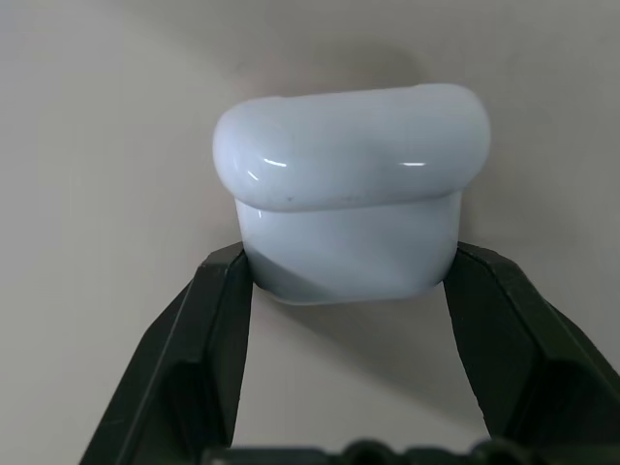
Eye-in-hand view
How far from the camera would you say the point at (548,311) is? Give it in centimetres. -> 6.5 cm.
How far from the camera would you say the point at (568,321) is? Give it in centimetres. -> 6.5 cm.
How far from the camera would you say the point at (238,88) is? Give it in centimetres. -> 8.4 cm.
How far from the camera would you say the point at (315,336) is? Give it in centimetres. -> 9.8 cm.
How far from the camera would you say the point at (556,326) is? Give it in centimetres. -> 6.3 cm.
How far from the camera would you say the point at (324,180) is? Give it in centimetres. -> 7.0 cm.
